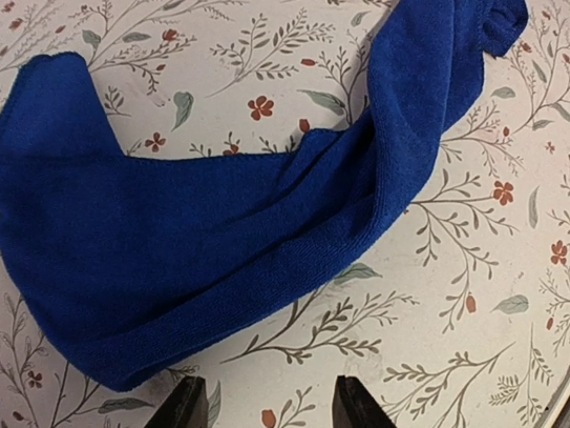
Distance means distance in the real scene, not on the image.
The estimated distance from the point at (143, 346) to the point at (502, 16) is 34.5 cm.
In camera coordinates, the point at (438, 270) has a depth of 19.4 cm.
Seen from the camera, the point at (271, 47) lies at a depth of 22.6 cm.
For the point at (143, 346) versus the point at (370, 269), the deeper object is the point at (370, 269).
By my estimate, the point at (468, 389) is 17.7 cm from the camera.
